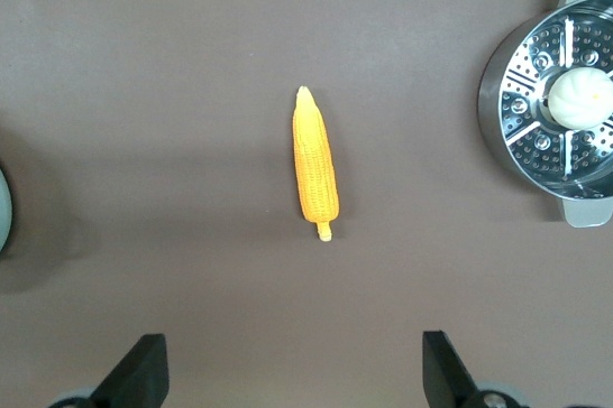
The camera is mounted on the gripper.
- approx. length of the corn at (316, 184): 21 centimeters.
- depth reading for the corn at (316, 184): 57 centimeters.
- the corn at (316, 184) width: 5 centimeters.
